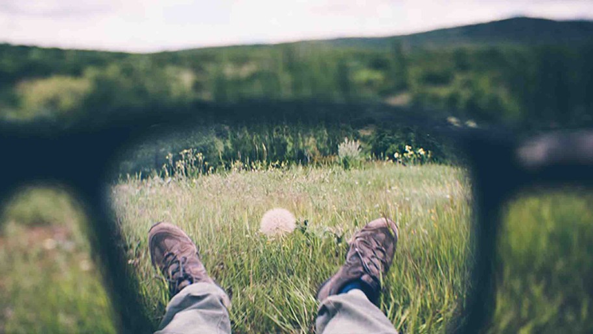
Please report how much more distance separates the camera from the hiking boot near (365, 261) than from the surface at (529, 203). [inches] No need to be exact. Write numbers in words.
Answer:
Twelve inches
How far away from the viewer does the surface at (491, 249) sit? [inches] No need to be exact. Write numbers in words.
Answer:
Forty-one inches
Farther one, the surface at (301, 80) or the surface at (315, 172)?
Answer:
The surface at (315, 172)
